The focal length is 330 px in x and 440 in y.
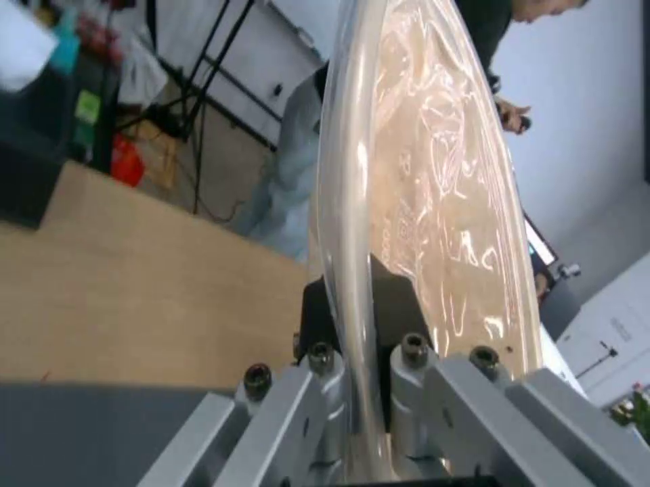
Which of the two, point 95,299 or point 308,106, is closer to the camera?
point 95,299

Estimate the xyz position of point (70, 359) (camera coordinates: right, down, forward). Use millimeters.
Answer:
(-252, 80, 324)

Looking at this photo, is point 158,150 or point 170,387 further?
point 158,150

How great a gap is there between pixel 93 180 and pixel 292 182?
56.5 centimetres

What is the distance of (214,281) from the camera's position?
0.525 m

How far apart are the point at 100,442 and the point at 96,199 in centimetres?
25.3

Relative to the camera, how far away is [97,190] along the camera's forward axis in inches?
17.88

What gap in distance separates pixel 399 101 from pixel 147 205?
0.457 metres

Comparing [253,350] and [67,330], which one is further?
[253,350]

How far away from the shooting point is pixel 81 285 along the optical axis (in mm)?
371

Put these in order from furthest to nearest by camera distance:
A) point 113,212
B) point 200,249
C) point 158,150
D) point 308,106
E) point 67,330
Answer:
point 158,150
point 308,106
point 200,249
point 113,212
point 67,330

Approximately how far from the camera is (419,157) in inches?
6.95

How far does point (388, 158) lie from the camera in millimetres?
174

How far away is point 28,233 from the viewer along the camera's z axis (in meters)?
0.358

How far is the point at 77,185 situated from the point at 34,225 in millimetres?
88

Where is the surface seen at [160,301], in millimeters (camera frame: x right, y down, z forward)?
(-216, 50, 435)

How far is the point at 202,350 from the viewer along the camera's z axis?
1.445 feet

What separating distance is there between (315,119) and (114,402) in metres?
0.729

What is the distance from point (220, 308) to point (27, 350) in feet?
0.757

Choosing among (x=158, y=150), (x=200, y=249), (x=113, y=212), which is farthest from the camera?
(x=158, y=150)

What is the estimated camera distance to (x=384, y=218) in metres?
0.174

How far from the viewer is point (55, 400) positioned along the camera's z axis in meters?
0.300

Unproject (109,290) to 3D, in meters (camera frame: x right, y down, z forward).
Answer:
(-0.257, 0.035, 0.392)
